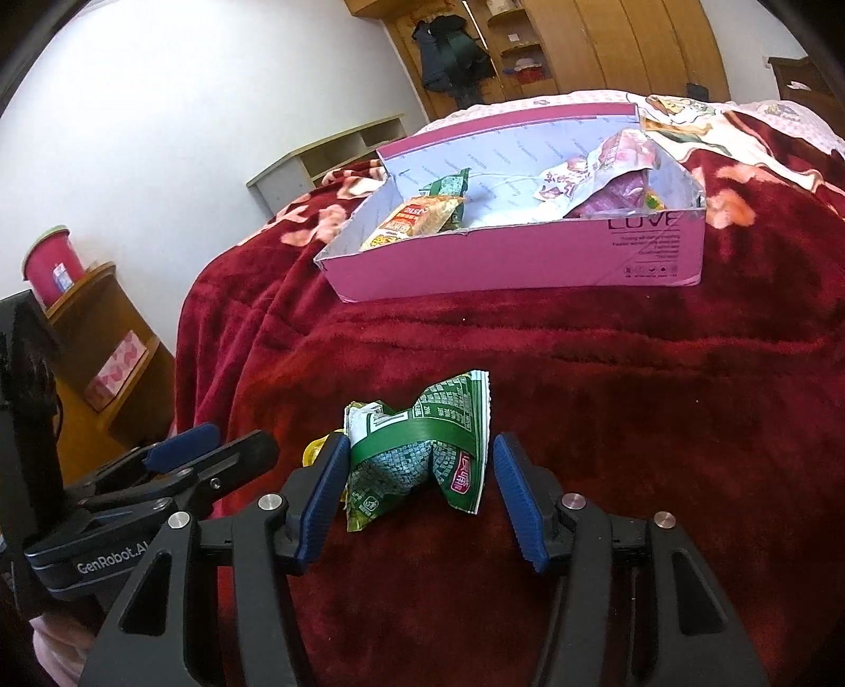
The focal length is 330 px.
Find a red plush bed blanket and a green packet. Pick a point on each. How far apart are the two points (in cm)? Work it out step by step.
Red plush bed blanket: at (700, 404), depth ≈ 9.7 cm
Green packet: at (441, 437), depth ≈ 10.0 cm
Gap in the image plane ≈ 10.9 cm
Depth gap = 10.0 − 9.7 = 0.3 cm
Distance = √(gap in the image plane² + depth gap²) = √(10.9² + 0.3²) = 10.9 cm
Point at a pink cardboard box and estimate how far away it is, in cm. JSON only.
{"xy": [655, 249], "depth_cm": 13.9}
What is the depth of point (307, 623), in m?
0.095
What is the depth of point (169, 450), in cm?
15.0
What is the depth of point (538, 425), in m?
0.121
